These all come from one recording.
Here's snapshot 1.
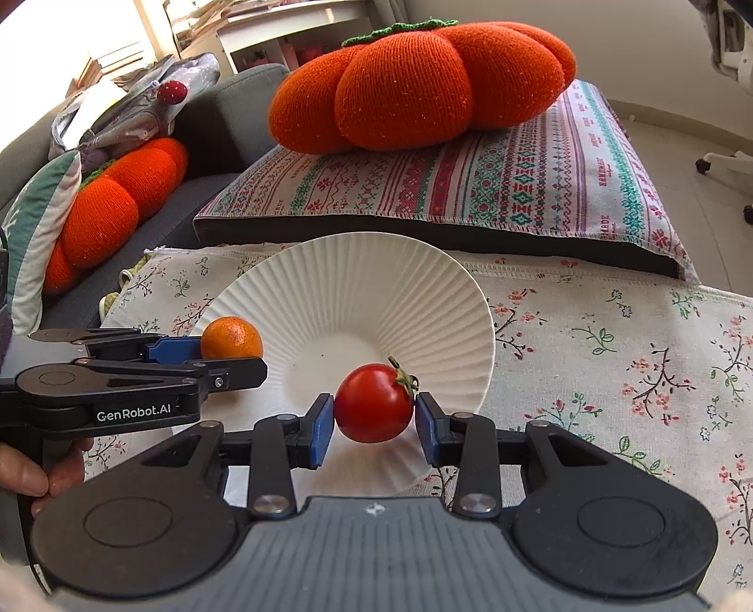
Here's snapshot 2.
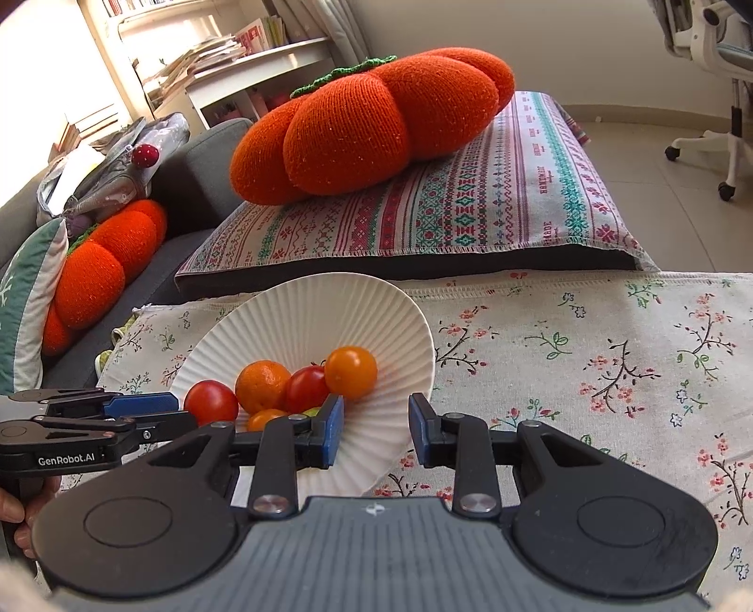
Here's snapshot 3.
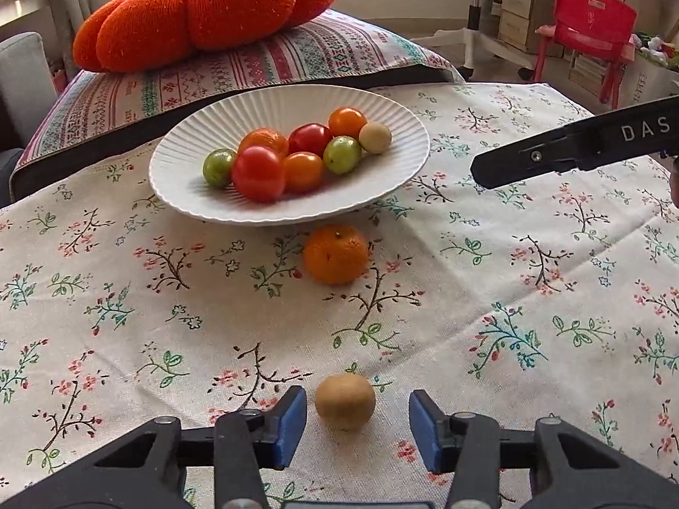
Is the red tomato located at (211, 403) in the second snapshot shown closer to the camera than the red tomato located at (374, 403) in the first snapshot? no
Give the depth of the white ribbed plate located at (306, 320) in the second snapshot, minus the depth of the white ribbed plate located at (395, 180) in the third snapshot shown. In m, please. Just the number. 0.042
